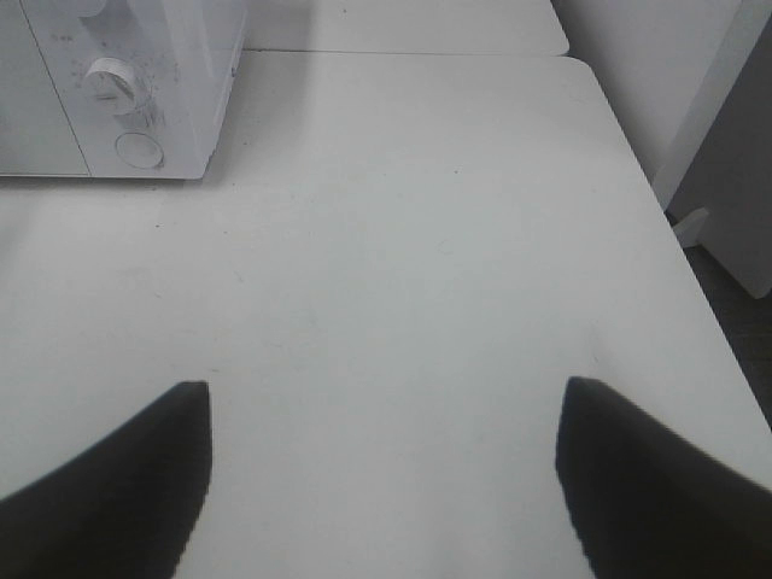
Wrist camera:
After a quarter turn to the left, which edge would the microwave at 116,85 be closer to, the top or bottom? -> bottom
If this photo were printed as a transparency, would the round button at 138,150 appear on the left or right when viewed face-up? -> left
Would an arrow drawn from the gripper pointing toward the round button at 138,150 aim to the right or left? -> left
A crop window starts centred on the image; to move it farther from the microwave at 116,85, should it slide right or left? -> right
